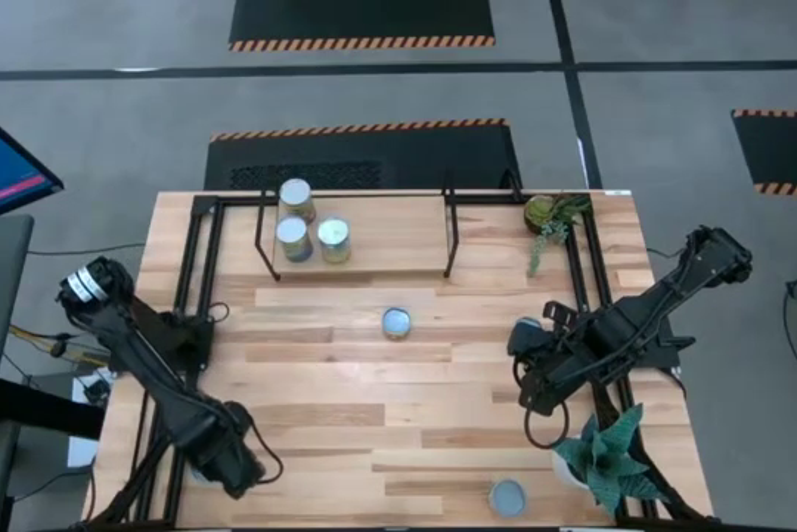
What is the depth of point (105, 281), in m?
0.667
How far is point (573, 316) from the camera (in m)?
0.770
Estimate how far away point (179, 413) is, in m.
0.649
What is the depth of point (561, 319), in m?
0.763
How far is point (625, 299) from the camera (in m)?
0.602
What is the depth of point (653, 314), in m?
0.595
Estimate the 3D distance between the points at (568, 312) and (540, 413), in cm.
16.9
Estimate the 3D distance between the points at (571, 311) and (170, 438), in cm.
63.9
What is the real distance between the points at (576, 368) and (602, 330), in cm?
6.2
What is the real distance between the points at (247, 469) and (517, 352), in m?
0.437
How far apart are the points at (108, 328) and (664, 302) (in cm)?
72.8
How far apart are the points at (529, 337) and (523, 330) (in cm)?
1.4
